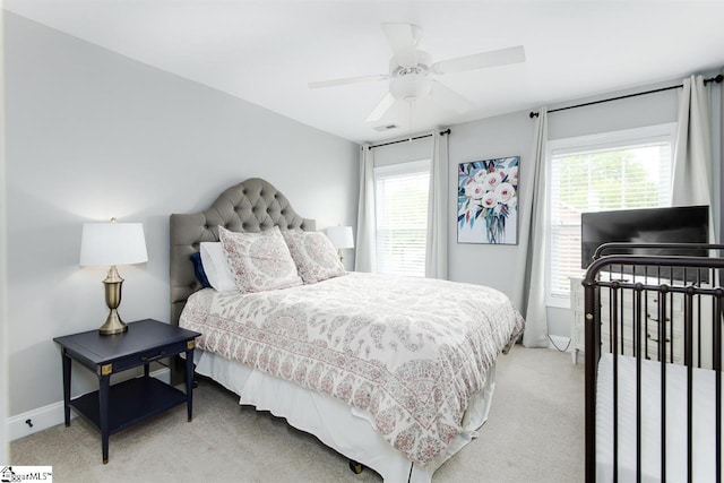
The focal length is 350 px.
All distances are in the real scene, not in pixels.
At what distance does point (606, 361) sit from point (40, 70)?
3.81m

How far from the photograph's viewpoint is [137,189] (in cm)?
273

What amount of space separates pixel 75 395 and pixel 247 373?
1200mm

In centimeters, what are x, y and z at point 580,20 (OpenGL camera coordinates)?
(141, 142, -228)

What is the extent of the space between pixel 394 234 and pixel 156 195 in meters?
3.06

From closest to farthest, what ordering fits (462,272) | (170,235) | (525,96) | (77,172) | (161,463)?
(161,463) → (77,172) → (170,235) → (525,96) → (462,272)

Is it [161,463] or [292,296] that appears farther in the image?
[292,296]

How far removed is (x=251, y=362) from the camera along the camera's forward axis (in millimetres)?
2242

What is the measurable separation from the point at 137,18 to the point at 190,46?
1.20ft

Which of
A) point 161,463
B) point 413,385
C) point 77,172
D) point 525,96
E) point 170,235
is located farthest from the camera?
point 525,96

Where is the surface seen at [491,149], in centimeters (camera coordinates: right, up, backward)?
(151, 106, -410)

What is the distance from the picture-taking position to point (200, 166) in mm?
3172

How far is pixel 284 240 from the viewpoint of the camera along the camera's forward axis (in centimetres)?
331

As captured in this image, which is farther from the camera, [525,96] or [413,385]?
[525,96]

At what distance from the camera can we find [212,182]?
3.26 m

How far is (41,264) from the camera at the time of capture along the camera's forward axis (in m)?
2.27

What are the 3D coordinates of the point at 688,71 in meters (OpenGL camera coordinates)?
(2.75, 1.43, -2.97)

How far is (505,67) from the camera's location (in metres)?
2.89

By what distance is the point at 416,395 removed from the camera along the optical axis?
1.60 metres

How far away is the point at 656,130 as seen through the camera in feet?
10.5

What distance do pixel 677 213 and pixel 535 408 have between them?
194 centimetres

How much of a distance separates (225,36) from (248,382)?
236cm

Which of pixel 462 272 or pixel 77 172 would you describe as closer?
pixel 77 172
